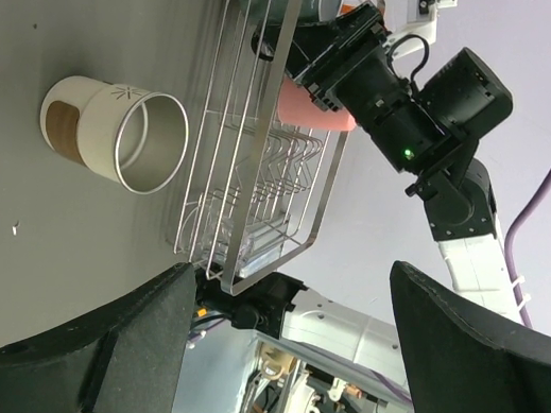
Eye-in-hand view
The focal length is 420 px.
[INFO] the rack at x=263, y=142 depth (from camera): 405 millimetres
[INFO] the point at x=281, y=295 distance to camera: 572 millimetres
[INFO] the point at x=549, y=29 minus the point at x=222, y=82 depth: 141 millimetres
